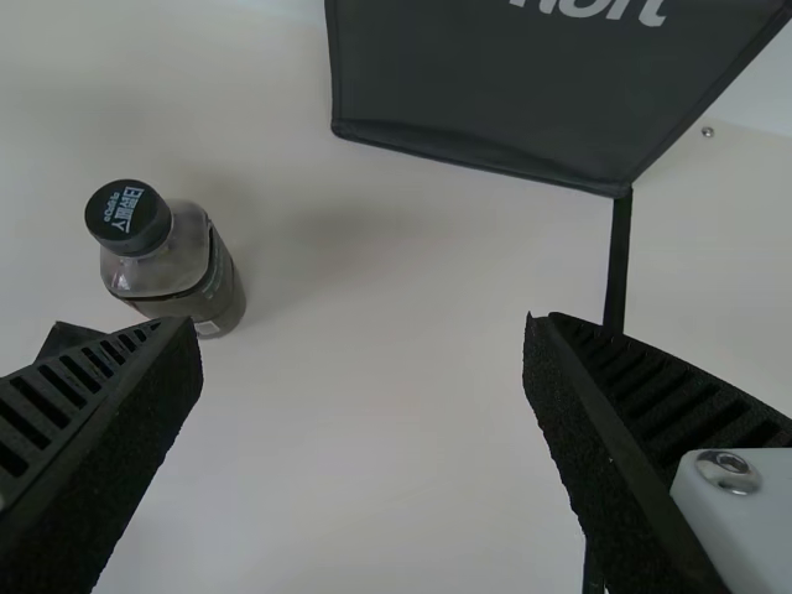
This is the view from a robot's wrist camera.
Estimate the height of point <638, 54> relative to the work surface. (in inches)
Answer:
6.4 in
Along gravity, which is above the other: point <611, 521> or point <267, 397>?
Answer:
point <611, 521>
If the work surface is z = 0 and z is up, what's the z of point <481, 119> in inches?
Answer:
2.7 in
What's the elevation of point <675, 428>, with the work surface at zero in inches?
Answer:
12.8 in
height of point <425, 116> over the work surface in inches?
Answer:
2.2 in
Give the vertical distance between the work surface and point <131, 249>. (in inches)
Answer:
6.1 in
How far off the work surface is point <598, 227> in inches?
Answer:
0.0 in
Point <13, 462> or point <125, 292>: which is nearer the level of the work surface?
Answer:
point <125, 292>
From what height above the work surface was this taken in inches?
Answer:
15.7 in
